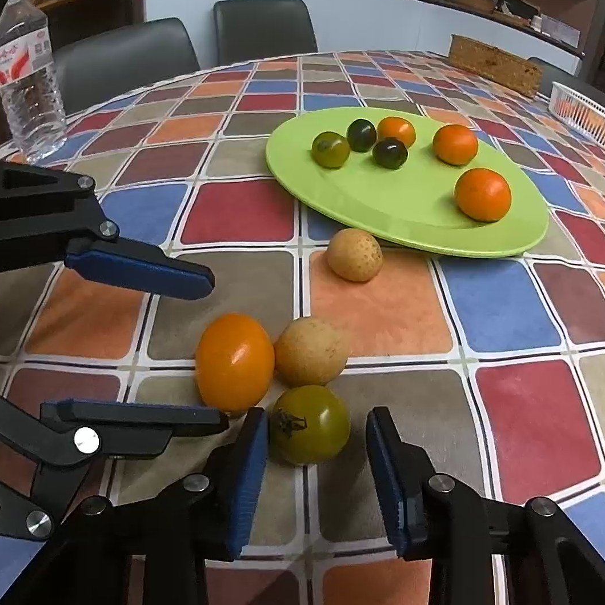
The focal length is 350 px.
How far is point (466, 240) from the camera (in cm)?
18.6
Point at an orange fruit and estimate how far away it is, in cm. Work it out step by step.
Position in the image: (234, 361)
Edge pixels: (234, 313), (234, 415)
Apparent size = 415 - 313 = 102 px
Actual size: about 3.7 cm
Distance = focal length * actual size / apparent size = 350 * 3.7 / 102 = 12.7 cm
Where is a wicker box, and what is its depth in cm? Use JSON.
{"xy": [496, 71], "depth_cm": 64.9}
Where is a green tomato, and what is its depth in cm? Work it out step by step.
Position in the image: (310, 424)
Edge pixels: (303, 385), (314, 464)
Apparent size = sqrt((314 - 303)^2 + (464 - 385)^2) = 80 px
Actual size: about 2.7 cm
Distance = focal length * actual size / apparent size = 350 * 2.7 / 80 = 11.8 cm
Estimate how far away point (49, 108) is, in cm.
24.4
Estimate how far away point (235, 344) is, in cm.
12.1
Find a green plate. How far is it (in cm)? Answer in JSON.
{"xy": [404, 214], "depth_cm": 21.6}
